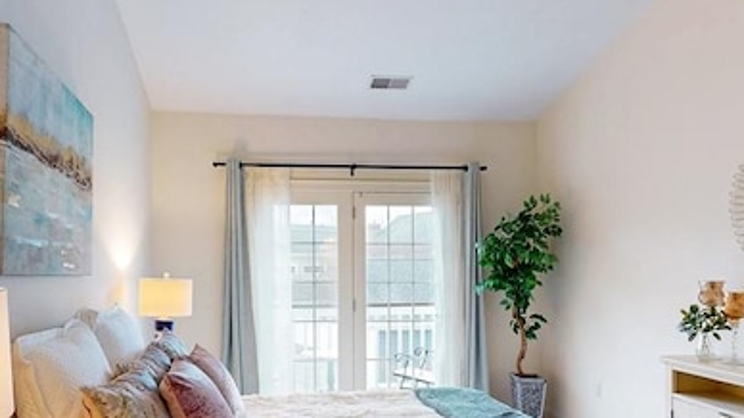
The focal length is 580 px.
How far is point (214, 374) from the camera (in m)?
2.52
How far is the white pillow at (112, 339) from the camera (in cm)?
243.2
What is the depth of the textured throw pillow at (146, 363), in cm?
226.2
